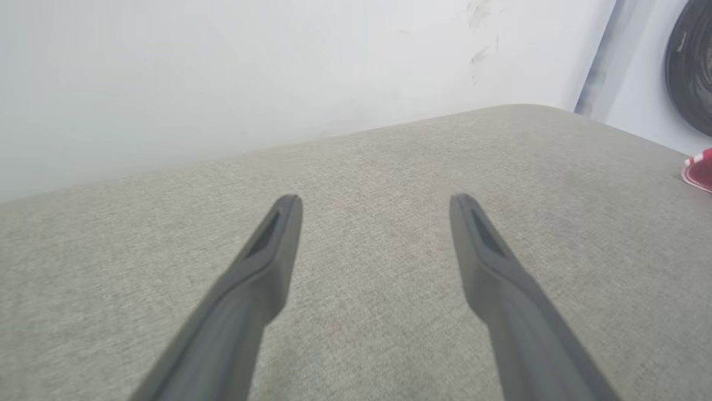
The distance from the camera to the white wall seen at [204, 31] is 0.445 m.
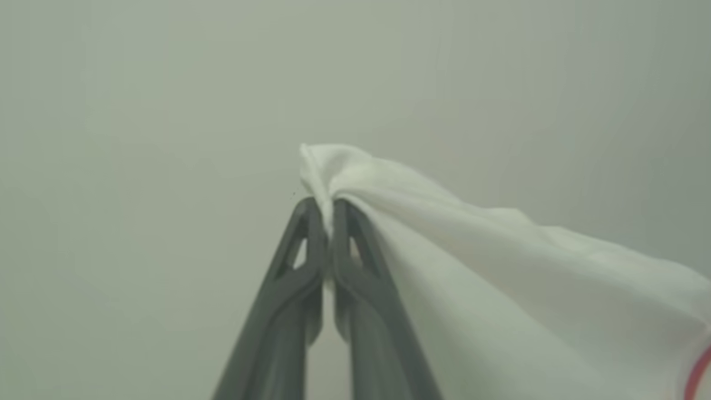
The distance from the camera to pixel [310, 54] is 0.358 m.
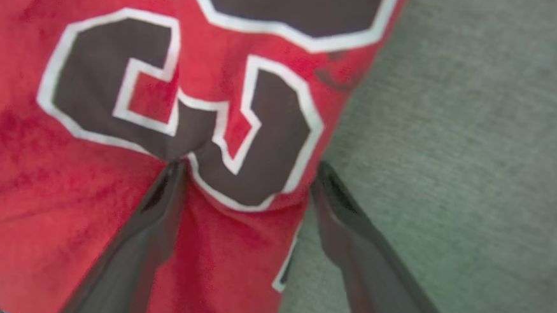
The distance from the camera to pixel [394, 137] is 0.090 m.
